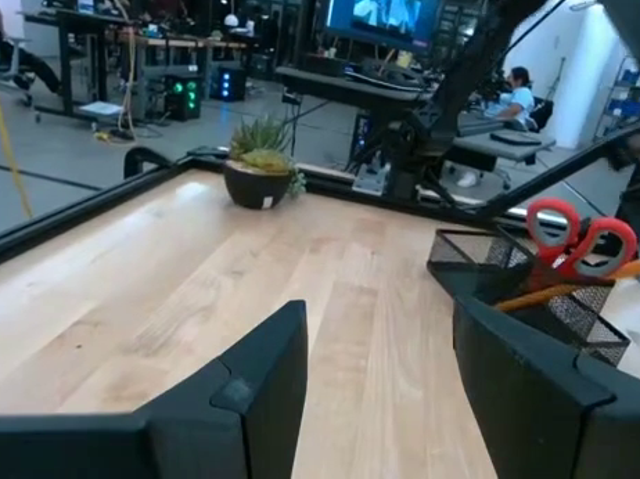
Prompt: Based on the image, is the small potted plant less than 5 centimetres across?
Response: no

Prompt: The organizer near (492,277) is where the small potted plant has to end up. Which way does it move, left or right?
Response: right

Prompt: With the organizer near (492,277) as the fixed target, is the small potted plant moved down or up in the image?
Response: down

